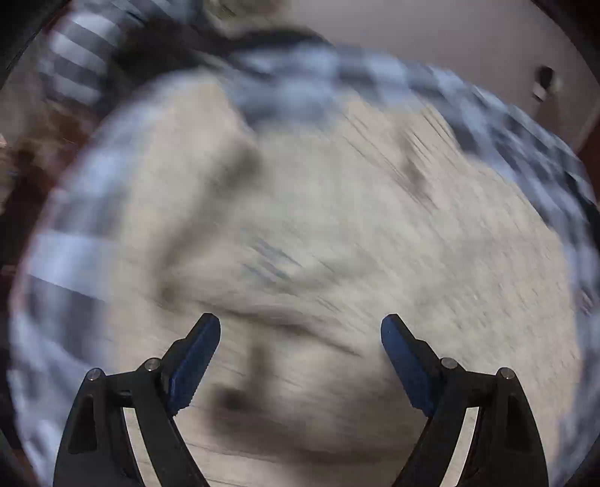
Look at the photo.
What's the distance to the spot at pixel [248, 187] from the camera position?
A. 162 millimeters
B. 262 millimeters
B
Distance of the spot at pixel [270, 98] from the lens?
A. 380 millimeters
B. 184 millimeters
A
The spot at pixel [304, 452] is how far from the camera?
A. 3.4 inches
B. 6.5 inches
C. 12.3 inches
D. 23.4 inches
B
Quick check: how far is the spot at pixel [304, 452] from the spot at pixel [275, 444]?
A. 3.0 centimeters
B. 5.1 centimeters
A
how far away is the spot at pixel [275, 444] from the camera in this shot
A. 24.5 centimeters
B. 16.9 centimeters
B
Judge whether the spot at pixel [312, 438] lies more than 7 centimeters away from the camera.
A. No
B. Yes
B
